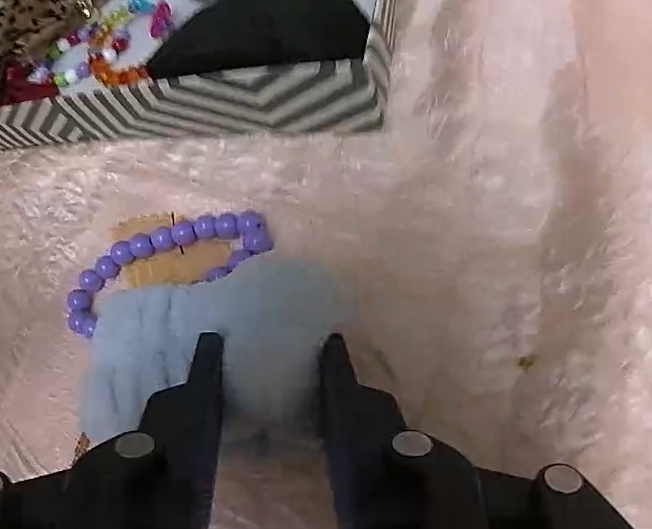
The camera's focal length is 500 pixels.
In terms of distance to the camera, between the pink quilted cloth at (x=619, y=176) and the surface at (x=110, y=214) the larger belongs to the surface at (x=110, y=214).
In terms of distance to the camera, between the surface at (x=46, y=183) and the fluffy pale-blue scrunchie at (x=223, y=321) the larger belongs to the surface at (x=46, y=183).
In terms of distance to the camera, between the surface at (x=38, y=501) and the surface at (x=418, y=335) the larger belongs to the surface at (x=418, y=335).
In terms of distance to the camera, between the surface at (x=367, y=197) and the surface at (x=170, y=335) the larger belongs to the surface at (x=367, y=197).
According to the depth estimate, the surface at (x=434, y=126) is 17 cm from the camera.
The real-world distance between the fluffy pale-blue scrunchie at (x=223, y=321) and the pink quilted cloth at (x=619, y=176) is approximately 13 cm.
